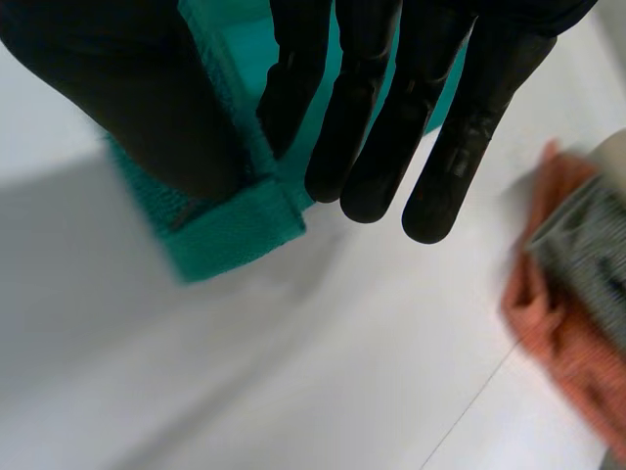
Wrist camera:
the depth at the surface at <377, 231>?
23.2 centimeters
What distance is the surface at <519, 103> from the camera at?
36.1 centimeters
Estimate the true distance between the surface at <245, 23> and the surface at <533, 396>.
31.3 centimeters
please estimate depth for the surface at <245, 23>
21.5 centimeters
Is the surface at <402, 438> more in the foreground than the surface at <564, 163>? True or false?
true
